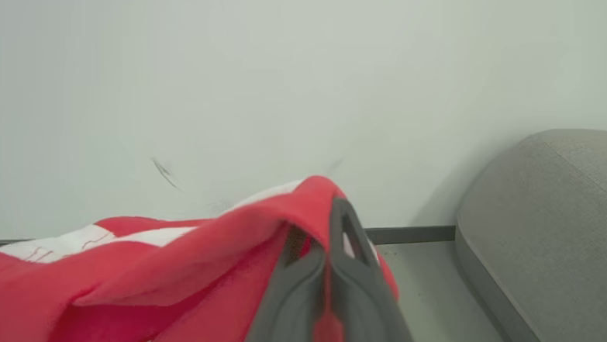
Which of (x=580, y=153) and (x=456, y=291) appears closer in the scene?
(x=580, y=153)

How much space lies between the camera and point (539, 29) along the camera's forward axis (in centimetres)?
51.8

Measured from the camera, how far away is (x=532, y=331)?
53.1 centimetres

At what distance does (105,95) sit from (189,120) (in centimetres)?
9.8

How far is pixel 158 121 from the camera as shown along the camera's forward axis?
49.3cm

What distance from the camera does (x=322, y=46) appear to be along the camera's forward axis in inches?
18.61

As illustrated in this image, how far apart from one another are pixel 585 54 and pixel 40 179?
2.659 ft

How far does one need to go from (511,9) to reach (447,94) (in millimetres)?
142

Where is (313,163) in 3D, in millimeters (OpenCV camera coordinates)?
(16, -12, 595)

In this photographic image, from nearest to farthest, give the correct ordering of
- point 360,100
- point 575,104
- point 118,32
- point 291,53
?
point 118,32, point 291,53, point 360,100, point 575,104

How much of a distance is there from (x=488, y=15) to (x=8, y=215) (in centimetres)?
69.9

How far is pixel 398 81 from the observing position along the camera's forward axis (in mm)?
530

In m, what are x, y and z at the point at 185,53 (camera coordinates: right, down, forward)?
(-0.135, -0.136, 0.445)

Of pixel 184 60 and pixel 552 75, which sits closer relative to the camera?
pixel 184 60

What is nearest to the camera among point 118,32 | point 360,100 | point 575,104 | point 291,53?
point 118,32

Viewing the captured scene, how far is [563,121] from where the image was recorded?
0.646 metres

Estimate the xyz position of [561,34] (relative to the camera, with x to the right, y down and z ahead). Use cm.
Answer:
(38.5, -20.4, 53.1)

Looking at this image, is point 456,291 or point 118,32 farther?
point 456,291

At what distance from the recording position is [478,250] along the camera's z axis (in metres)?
0.632

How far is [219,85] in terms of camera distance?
0.479 metres

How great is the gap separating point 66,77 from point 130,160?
0.129 m

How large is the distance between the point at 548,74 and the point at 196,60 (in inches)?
20.88

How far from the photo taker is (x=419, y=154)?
2.077 ft
